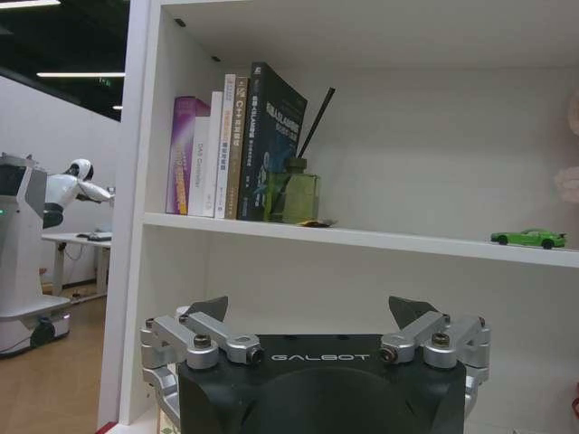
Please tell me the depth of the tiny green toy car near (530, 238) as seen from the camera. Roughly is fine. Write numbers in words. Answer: forty-four centimetres
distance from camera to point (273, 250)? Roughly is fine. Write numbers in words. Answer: seventy-five centimetres
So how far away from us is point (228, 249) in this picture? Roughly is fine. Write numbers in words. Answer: seventy-eight centimetres
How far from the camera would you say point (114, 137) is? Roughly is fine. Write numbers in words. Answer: four hundred forty-six centimetres
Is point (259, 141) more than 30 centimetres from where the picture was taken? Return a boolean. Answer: true
